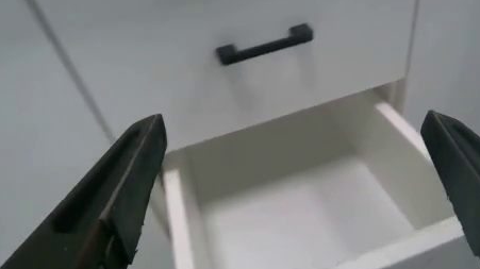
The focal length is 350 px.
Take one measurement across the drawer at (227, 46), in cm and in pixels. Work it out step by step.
Physical span ≈ 36.5 cm
Edge pixels: (64, 46), (407, 46)
Span in the image = 407 - 64 = 343 px
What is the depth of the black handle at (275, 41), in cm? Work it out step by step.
Physical span ≈ 9.7 cm
Edge pixels: (218, 57), (311, 31)
Span in the image = √((311 - 218)² + (57 - 31)²) = 97 px
Distance = focal length · physical span / span in the image = 350 · 9.7 / 97 = 35.0 cm
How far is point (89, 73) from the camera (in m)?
0.325
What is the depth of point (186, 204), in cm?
44.9
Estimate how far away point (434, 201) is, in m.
0.442
